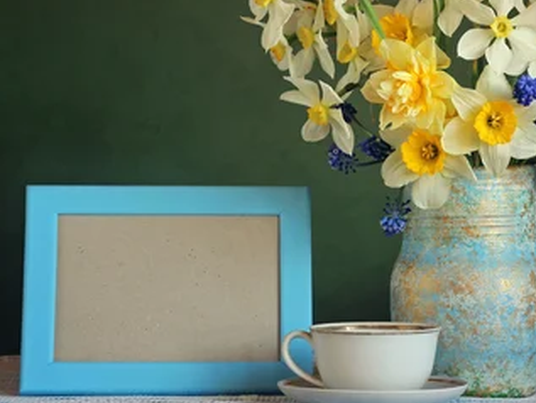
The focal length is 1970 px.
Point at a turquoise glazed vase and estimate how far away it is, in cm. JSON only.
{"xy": [481, 283], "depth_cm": 155.8}
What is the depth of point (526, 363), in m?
1.565
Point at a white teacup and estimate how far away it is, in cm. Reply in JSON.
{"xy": [369, 354], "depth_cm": 145.7}
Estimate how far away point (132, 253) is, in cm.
160.4
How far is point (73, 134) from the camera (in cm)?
230.5
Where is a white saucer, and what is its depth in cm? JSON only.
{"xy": [374, 398], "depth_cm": 143.9}
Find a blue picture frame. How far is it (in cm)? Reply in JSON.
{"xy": [159, 371], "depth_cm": 156.2}
